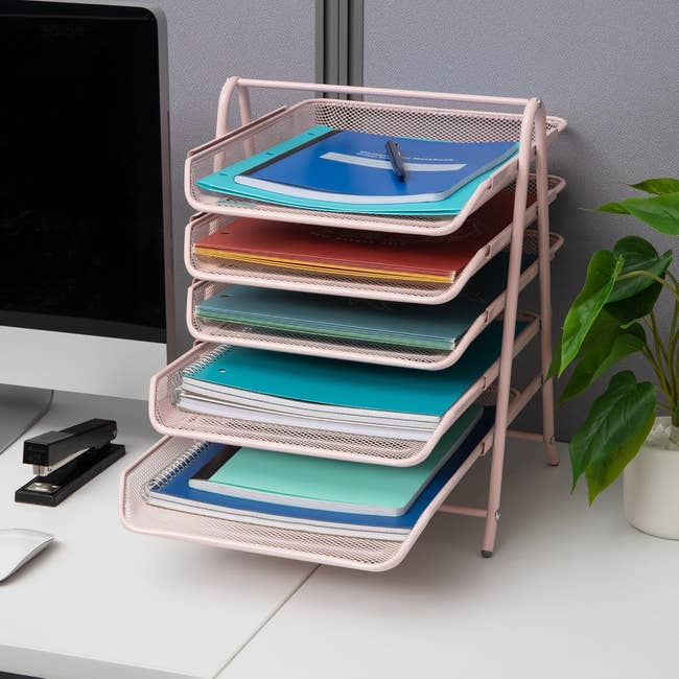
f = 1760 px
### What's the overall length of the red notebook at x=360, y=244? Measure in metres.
It comes to about 0.30 metres.

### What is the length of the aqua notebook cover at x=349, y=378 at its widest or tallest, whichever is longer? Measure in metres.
Roughly 0.26 metres at its longest.

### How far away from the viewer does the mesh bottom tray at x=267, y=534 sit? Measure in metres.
Somewhere near 1.52 metres.

